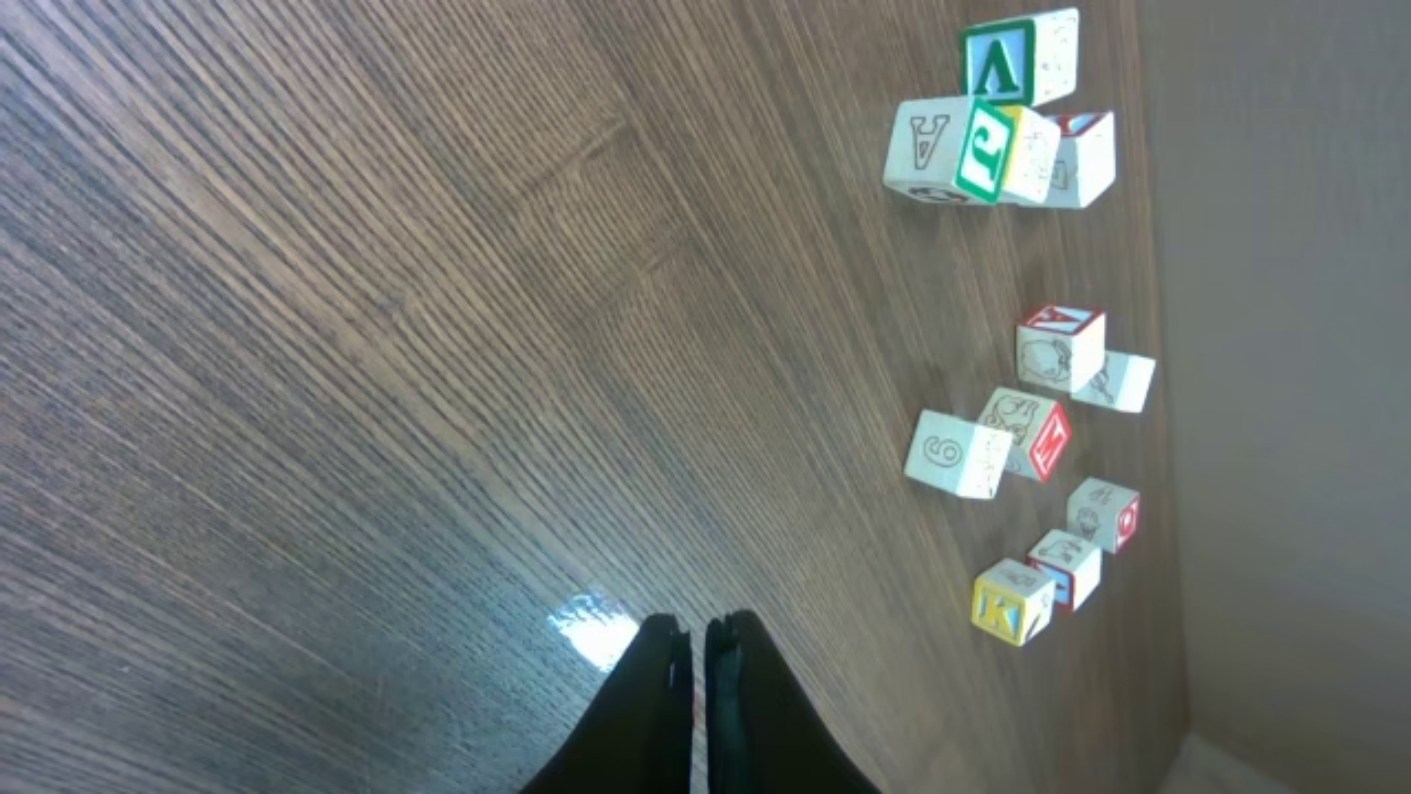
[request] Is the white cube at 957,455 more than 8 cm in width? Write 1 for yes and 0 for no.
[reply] 0
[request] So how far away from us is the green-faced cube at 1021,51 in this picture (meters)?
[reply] 0.253 m.
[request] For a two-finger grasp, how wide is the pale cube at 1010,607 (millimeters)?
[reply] 41 mm.
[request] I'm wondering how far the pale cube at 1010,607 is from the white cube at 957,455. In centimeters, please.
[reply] 12.8 cm.
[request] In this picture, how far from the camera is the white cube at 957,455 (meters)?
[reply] 0.293 m.
